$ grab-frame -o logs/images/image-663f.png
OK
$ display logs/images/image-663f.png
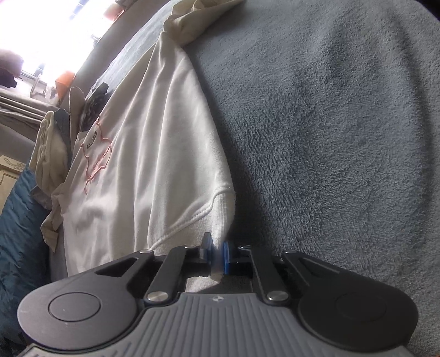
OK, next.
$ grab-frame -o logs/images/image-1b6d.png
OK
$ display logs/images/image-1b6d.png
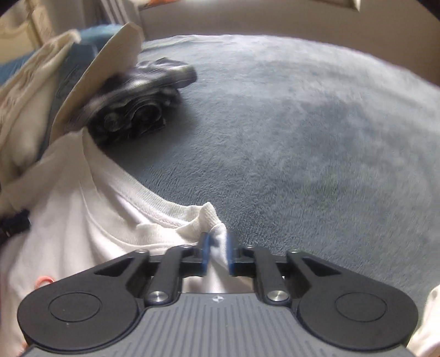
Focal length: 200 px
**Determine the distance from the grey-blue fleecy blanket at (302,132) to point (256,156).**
0.067 m.

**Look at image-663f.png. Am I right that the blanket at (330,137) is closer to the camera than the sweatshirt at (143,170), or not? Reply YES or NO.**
YES.

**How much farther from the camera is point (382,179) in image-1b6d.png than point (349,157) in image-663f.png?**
0.051 m.

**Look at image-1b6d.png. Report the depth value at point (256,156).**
0.201 m.

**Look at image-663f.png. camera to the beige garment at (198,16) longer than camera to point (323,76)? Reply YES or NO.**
YES.

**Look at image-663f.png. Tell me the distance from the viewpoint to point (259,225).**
0.145 m.

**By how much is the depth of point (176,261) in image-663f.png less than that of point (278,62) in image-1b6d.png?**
0.251 m.

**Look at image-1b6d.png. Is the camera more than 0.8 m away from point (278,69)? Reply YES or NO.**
NO.

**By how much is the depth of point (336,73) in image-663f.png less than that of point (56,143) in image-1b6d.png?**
0.071 m.

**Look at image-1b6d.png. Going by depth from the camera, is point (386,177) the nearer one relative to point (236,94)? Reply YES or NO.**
YES.

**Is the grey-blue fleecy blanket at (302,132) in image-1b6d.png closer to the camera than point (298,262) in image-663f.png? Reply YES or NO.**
NO.

